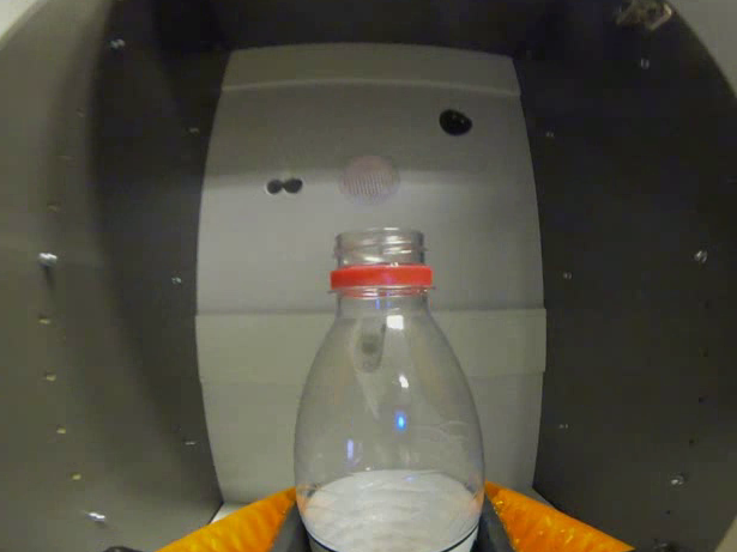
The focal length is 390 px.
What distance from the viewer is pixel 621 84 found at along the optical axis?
0.671 feet

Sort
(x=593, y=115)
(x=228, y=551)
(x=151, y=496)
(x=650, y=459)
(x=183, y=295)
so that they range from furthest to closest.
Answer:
(x=183, y=295) → (x=593, y=115) → (x=151, y=496) → (x=650, y=459) → (x=228, y=551)

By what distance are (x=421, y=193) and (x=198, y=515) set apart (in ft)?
1.358

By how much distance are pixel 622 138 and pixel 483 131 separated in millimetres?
178

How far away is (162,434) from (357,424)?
24.5cm

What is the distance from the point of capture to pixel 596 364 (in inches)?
10.22

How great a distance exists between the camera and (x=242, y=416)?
0.330 metres

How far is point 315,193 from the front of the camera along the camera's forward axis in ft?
1.166

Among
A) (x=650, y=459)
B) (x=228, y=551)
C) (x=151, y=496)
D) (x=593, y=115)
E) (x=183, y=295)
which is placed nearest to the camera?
(x=228, y=551)

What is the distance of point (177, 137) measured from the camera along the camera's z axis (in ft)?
0.974

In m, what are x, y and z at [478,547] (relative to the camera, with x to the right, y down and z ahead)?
(0.035, 0.101, 0.092)

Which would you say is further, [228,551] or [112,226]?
[112,226]

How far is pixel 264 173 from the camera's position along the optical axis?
1.168ft

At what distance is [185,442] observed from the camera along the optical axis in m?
0.284

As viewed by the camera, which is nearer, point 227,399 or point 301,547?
point 301,547

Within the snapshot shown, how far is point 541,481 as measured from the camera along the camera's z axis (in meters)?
0.320

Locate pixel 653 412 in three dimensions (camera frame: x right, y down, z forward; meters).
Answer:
(0.185, 0.097, 0.183)

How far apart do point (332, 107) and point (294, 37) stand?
131 mm

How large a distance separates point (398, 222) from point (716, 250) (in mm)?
269

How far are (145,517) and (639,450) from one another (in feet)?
1.164

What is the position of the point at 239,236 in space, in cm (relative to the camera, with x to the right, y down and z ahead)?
(-12.3, -4.4, 34.9)

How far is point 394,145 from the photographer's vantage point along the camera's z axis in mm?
367

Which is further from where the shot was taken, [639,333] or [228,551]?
[639,333]
